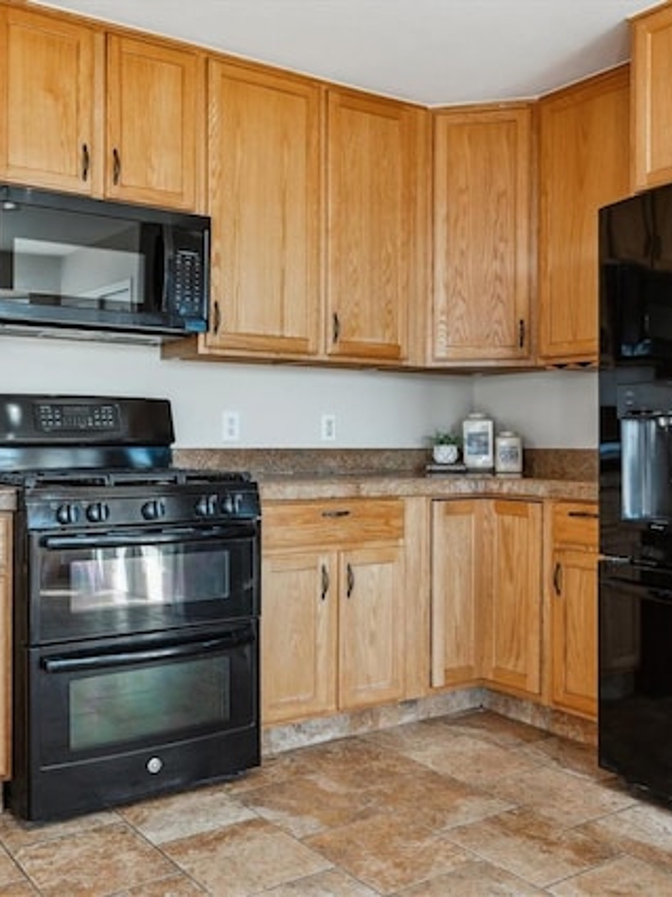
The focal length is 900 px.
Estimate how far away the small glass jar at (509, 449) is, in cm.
368.2
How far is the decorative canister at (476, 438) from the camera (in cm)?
375.4
